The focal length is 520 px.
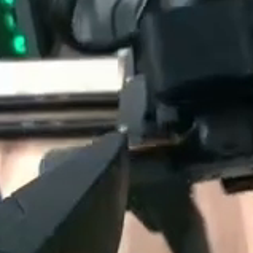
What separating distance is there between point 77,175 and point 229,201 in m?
0.51

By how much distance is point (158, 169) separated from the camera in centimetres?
23.7

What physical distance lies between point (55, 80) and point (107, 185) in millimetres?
688

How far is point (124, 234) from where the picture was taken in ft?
1.81

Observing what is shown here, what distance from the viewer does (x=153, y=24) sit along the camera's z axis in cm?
20.9

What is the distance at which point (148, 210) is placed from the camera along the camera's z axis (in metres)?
0.25

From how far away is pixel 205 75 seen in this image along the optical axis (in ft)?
0.66

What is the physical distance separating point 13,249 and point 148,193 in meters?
0.17

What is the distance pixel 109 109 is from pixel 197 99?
47.6 cm

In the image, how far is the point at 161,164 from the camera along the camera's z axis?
238 millimetres

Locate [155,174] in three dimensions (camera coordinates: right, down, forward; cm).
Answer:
(1.3, 2.1, 23.4)

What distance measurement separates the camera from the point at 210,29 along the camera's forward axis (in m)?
0.20

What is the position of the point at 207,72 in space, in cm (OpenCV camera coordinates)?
(3.2, -2.1, 20.1)

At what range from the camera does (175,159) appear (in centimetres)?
24.2

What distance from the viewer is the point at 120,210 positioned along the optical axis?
10.1 centimetres

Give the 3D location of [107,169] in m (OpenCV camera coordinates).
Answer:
(-0.003, 0.007, 0.089)
